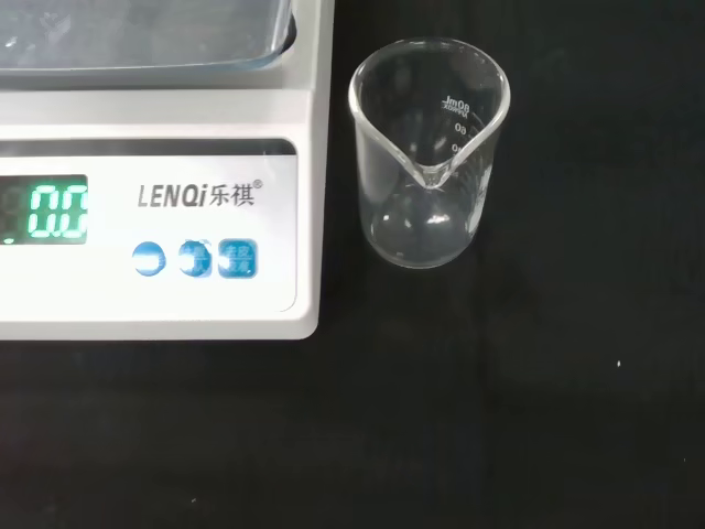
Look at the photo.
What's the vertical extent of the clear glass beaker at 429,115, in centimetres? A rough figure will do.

It stands 8 cm high.

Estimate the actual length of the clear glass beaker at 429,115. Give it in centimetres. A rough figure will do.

Roughly 9 cm at its longest.

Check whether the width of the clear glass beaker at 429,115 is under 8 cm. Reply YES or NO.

YES

